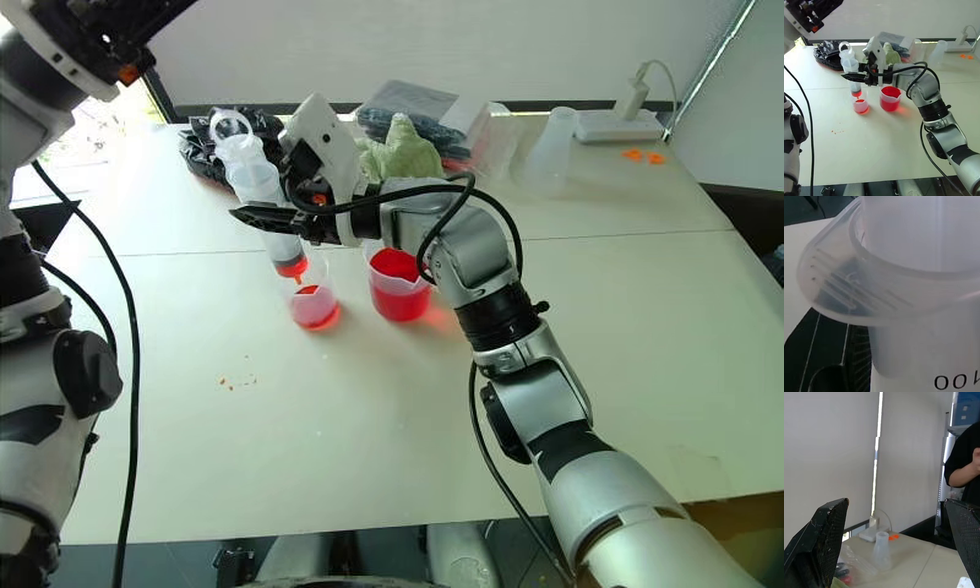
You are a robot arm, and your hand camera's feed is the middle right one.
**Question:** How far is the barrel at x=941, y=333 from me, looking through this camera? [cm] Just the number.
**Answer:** 6.5

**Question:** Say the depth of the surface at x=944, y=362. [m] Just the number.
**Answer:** 0.071

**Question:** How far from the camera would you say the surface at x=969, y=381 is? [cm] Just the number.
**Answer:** 7.5

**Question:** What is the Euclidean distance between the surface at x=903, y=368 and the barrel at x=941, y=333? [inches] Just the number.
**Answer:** 0.6

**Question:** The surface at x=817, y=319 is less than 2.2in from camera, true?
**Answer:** No.

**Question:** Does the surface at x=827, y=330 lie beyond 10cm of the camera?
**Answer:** No.

